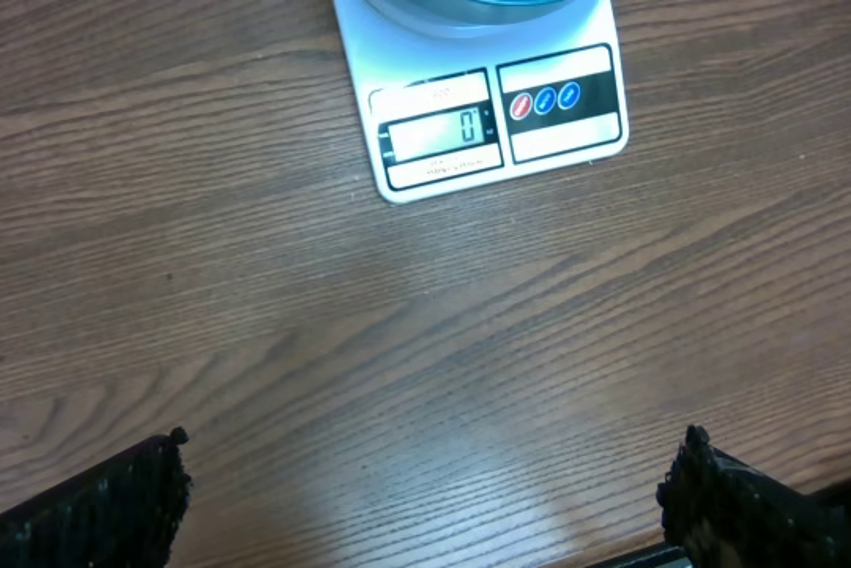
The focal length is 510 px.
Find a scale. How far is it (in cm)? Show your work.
Location: (489, 81)
Opposite edges: (358, 104), (617, 45)
Size in the image = sqrt((617 - 358)**2 + (104 - 45)**2) = 266 px
Real size ~ 15.1 cm
Distance from the camera = focal length * real size / size in the image = 510 * 15.1 / 266 = 29.0 cm
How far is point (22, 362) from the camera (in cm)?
29.6
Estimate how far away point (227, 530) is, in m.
0.32
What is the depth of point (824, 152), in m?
0.33
